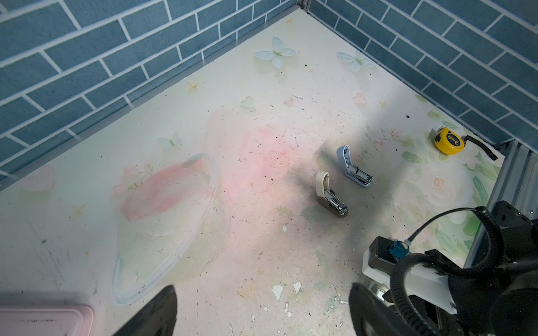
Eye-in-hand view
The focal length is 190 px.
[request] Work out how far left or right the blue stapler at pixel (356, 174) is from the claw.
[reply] Around 0.203 m to the right.
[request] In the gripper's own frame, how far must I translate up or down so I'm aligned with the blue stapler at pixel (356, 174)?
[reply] The gripper should go 0.076 m down.
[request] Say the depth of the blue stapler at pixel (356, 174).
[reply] It's about 0.398 m away.
